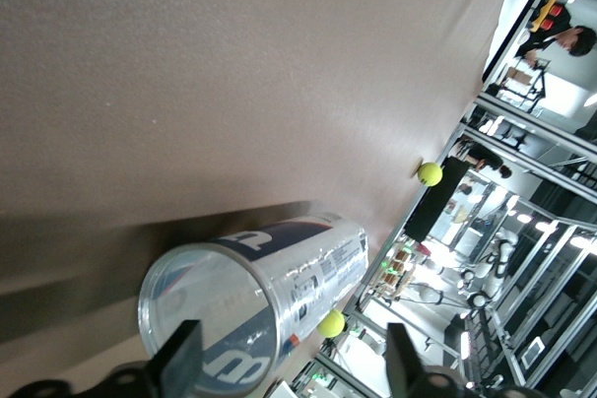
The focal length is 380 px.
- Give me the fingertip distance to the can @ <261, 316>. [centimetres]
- 3.2 cm
